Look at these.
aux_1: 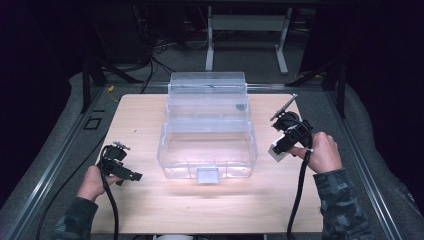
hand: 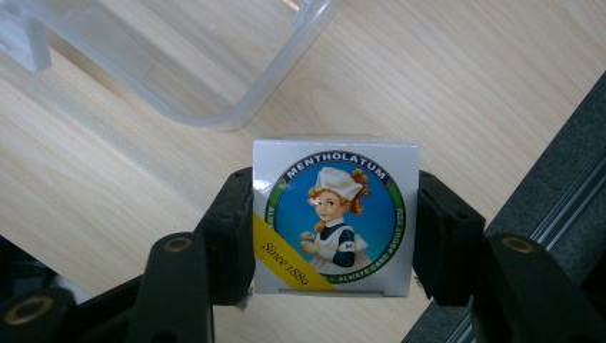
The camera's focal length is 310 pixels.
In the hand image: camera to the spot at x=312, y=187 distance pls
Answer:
8.5 centimetres
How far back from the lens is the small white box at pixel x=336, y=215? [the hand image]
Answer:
8.5 centimetres
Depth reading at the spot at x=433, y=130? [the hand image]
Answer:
28.9 centimetres
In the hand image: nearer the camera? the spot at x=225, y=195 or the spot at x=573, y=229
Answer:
The spot at x=225, y=195
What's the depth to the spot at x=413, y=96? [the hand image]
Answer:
28.6 centimetres
